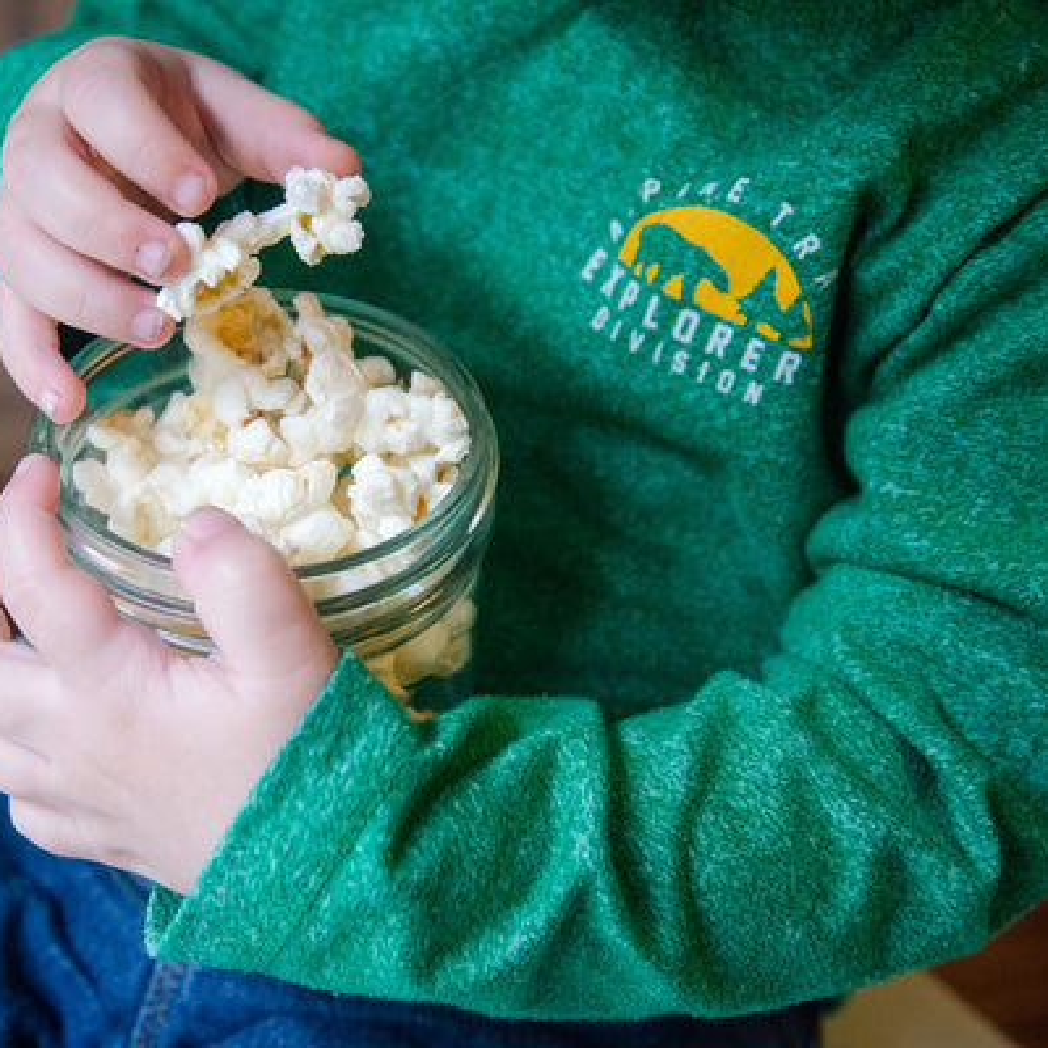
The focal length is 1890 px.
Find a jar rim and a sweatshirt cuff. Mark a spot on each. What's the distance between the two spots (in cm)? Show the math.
Jar rim: at (370, 336), depth ≈ 40.7 cm
Sweatshirt cuff: at (292, 829), depth ≈ 35.2 cm
Gap across the image ≈ 9.8 cm
Depth gap = 40.7 − 35.2 = 5.5 cm
Straight-line distance = √(gap across the image² + depth gap²) = √(9.8² + 5.5²) = 11.2 cm
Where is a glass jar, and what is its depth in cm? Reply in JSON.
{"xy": [344, 590], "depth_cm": 35.6}
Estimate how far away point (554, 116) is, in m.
0.44
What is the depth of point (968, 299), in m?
0.39
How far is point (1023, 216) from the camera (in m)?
0.39
